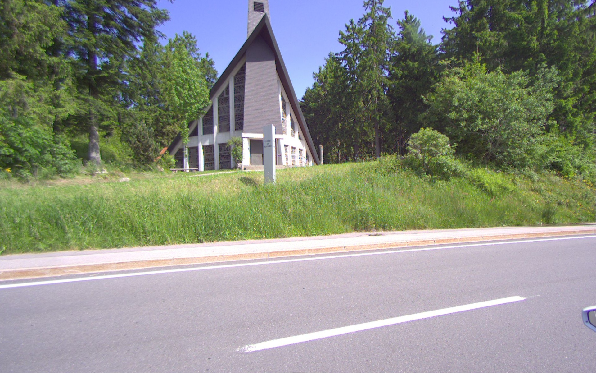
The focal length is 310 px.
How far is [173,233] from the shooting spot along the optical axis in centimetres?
862

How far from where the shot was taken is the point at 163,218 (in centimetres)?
865

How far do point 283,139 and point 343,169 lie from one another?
17.5 meters

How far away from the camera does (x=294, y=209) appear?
10546mm

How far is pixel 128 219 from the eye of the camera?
8.54 meters

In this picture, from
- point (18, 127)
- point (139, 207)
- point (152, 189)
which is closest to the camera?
point (139, 207)

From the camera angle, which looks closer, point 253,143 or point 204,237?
point 204,237

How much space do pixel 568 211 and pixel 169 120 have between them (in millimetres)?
48830

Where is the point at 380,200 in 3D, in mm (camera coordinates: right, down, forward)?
(3199, 471, 12215)

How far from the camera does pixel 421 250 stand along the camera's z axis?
7729mm

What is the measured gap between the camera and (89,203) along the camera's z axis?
328 inches

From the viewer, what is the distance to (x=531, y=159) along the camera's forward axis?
20139 mm

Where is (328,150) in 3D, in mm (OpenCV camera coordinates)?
(4544, -5868, 48872)

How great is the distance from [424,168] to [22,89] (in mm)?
18445

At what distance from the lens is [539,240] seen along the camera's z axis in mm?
9402

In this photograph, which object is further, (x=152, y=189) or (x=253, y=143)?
(x=253, y=143)

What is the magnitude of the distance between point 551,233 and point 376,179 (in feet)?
21.2

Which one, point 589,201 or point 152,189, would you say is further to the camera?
point 589,201

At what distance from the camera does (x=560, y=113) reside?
851 inches

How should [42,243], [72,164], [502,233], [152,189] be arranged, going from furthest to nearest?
[72,164]
[502,233]
[152,189]
[42,243]

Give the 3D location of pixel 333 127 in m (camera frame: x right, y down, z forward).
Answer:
(5.13, -9.20, 47.65)

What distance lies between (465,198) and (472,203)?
42 cm

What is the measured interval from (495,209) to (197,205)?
41.2 ft
